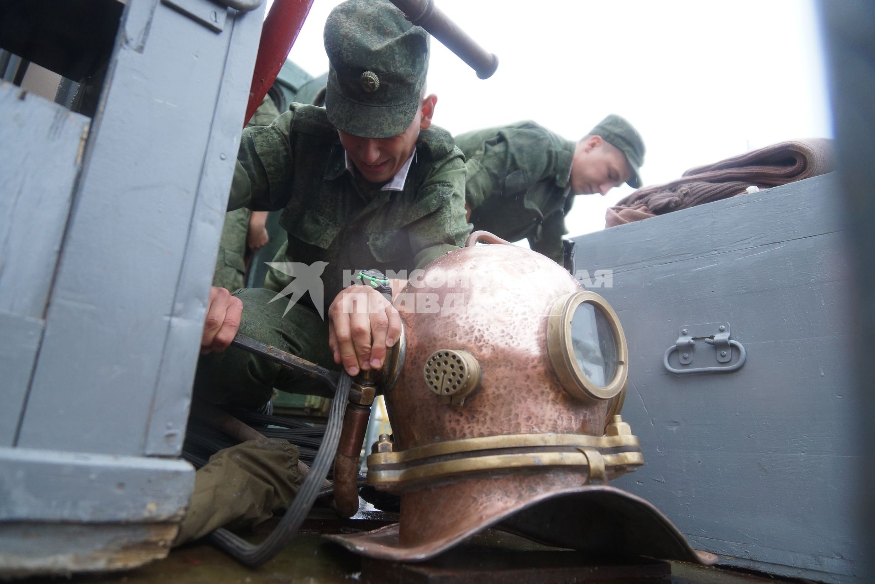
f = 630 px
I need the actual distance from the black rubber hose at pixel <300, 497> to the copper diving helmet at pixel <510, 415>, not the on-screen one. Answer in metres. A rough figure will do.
0.27
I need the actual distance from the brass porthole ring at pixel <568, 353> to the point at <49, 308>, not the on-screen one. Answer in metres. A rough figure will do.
0.58
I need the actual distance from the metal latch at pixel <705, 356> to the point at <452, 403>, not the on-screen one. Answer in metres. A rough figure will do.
0.57
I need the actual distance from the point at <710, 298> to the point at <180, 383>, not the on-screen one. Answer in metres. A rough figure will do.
0.92
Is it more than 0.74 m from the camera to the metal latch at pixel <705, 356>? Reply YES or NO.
YES
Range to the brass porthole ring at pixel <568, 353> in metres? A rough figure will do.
0.81
